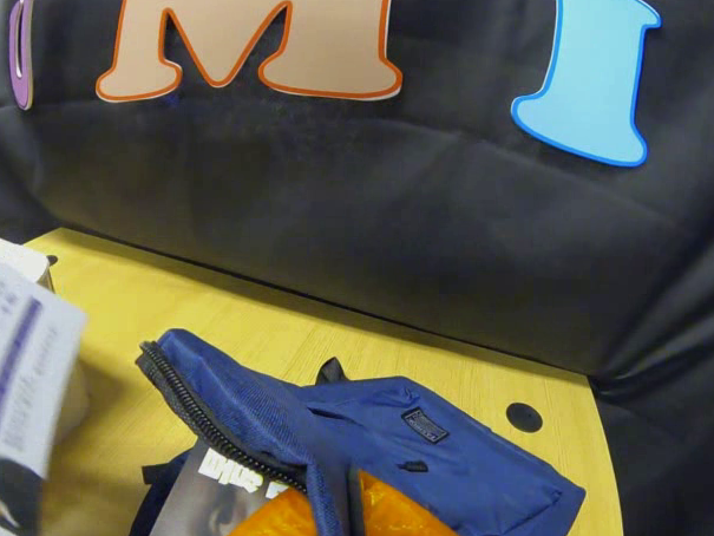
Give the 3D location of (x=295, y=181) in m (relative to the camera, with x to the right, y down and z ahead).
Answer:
(-0.071, -0.117, 0.432)

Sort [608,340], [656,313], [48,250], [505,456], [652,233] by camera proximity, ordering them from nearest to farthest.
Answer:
1. [505,456]
2. [652,233]
3. [656,313]
4. [608,340]
5. [48,250]

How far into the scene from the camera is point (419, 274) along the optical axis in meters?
0.465

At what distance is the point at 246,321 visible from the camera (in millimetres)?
494

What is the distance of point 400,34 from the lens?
0.326 m

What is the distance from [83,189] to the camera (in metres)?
0.495

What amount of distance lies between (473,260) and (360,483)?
364 millimetres

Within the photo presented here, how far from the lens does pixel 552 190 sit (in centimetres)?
37.5

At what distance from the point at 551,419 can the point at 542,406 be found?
2.6 cm

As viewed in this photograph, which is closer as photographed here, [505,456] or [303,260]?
[505,456]

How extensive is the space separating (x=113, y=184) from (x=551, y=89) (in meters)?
0.590

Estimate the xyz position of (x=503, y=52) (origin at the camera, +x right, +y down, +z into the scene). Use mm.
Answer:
(153, -263, 318)

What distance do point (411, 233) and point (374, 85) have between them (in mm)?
196

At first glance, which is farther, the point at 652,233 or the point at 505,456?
the point at 652,233

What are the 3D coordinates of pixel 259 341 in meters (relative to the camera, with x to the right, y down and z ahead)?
(-0.125, 0.105, 0.461)

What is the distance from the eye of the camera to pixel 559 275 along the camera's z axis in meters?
0.417

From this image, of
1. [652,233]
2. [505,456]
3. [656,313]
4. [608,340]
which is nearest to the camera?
[505,456]

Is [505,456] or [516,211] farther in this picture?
[516,211]

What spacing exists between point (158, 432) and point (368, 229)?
0.341 meters

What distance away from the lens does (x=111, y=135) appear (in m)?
0.421

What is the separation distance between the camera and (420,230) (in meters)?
0.434

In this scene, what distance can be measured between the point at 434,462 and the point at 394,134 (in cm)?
37.7

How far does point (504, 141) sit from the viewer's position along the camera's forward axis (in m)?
0.366
